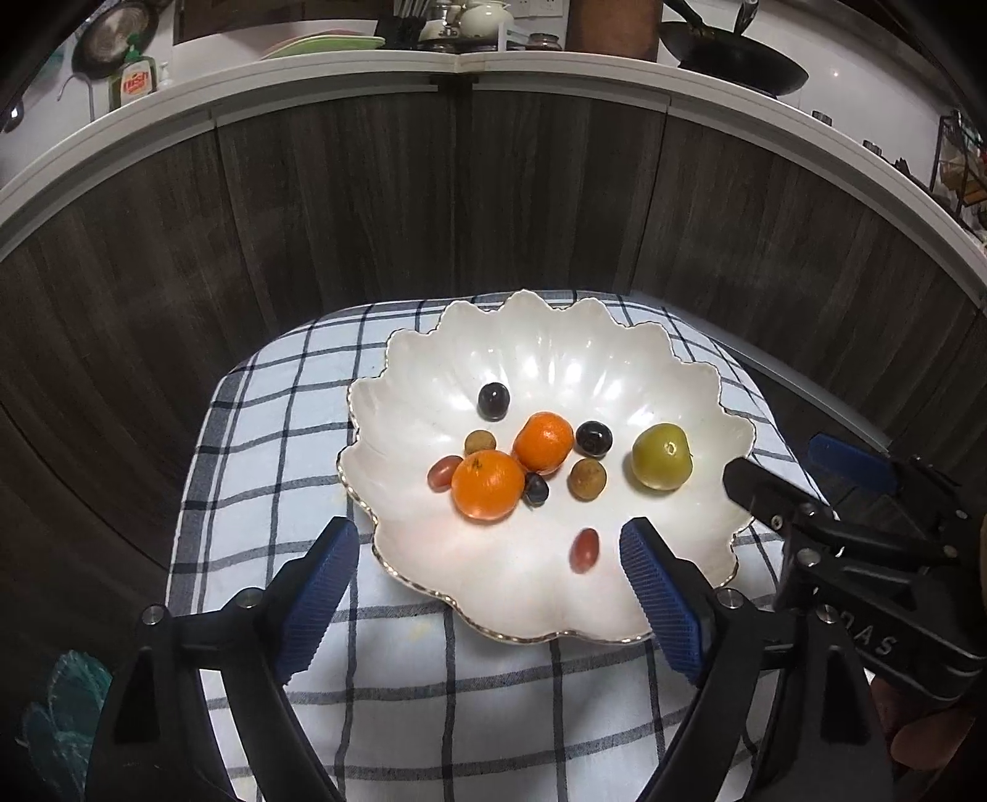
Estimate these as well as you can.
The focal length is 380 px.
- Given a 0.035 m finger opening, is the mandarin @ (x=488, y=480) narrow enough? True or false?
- false
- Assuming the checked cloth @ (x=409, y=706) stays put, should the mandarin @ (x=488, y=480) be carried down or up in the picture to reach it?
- down
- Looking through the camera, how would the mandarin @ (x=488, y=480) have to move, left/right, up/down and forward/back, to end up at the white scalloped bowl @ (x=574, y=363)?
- 0.077 m to the right / 0.087 m up / 0.101 m forward
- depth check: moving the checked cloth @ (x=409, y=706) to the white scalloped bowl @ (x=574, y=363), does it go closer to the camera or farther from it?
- farther
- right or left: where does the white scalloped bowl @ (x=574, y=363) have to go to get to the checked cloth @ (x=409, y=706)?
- left
